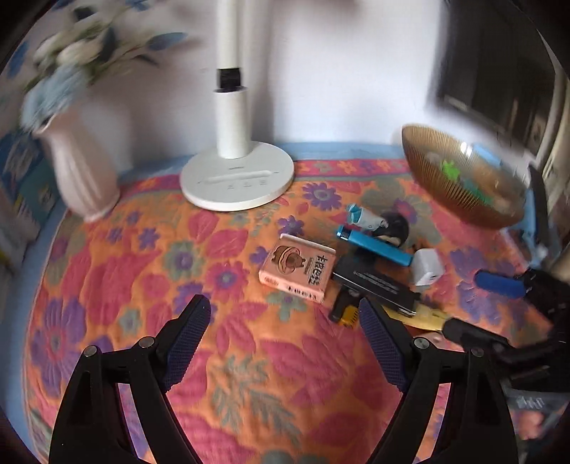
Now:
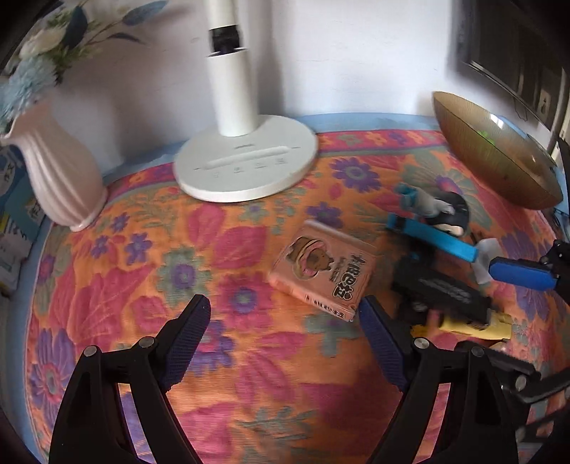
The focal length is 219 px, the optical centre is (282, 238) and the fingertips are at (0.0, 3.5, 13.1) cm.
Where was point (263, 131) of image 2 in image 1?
[253, 156]
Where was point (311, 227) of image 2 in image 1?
[287, 238]
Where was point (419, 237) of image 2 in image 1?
[361, 244]
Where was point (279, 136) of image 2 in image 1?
[265, 162]
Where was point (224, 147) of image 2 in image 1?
[221, 167]
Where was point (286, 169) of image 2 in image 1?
[267, 189]
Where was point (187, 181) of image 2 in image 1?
[190, 192]
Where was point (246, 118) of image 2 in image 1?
[240, 145]
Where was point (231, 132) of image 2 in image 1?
[227, 155]
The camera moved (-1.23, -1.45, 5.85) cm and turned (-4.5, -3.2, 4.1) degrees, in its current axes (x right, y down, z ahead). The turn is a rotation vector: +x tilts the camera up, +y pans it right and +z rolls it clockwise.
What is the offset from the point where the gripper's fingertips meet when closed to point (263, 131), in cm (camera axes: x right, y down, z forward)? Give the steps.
Match in image 1: (253, 156)
Lens distortion: small
With the camera's turn undone = (253, 156) rotated by (4.5, 3.2, -4.1) degrees = (258, 138)
Shift in y = 138 - 131 = 7 px, too small to triangulate
Depth by eye ≈ 22.8 cm
Right of the camera ≈ -2.1 cm
Down from the camera ≈ -12.2 cm
Offset = (right, down, depth) - fingertips = (-2.1, -12.2, 22.8) - (0.0, 3.5, 13.1) = (-2.1, -15.7, 9.7) cm
Between the fingers? no
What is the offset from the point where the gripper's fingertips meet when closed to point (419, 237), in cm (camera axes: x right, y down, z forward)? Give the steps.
Match in image 1: (361, 244)
Lens distortion: too large to triangulate
Depth by eye ≈ 13.3 cm
Right of the camera ≈ 9.6 cm
Down from the camera ≈ -0.1 cm
Offset = (right, down, depth) - fingertips = (9.6, -0.1, 13.3) - (0.0, 3.5, 13.1) = (9.6, -3.6, 0.2) cm
Between the fingers? no
